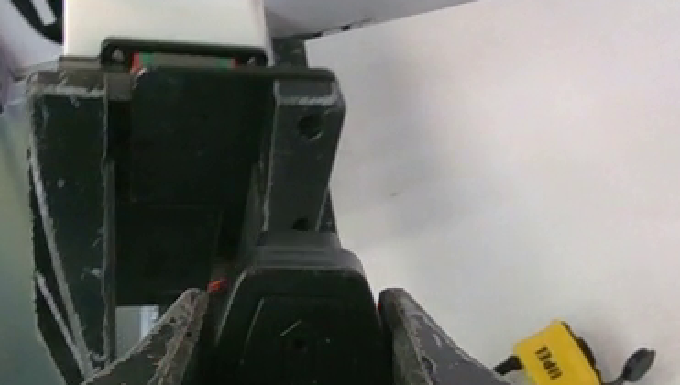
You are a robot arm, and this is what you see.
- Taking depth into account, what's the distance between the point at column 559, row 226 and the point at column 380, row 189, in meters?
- around 0.142 m
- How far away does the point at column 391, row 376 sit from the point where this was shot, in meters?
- around 0.115 m
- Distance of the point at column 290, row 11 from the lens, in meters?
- around 0.850 m
